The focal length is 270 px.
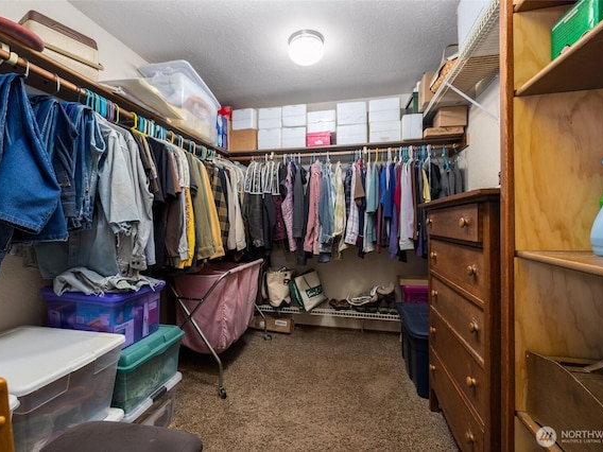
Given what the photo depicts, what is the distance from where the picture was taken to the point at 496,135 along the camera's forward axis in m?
1.69

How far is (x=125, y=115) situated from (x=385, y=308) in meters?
2.39

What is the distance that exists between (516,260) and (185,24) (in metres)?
2.11

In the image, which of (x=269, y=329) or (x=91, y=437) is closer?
(x=91, y=437)

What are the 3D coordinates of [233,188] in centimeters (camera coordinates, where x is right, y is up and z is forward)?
(-53, 29, 209)

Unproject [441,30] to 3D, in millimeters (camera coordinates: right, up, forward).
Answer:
(887, 1250, 1765)

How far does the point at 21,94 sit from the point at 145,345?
105cm

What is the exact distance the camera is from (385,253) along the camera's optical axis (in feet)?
8.63

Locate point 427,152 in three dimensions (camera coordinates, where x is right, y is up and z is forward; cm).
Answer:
(104, 61, 230)

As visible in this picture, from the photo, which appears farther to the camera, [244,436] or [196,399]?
[196,399]

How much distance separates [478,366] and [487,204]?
0.53 m

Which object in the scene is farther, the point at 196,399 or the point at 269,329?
the point at 269,329

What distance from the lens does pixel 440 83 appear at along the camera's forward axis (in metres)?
1.86

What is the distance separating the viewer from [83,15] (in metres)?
1.59

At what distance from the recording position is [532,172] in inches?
30.3

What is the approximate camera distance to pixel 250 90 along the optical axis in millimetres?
2501

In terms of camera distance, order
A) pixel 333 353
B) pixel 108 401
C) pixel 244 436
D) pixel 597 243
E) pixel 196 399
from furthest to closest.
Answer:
pixel 333 353 > pixel 196 399 > pixel 244 436 > pixel 108 401 > pixel 597 243

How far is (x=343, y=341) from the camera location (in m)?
2.36

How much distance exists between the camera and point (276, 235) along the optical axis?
2.32 metres

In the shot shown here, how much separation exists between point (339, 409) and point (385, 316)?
3.47 feet

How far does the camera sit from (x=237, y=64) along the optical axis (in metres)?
2.09

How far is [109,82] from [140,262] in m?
0.94

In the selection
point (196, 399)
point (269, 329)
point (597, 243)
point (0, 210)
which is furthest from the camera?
point (269, 329)
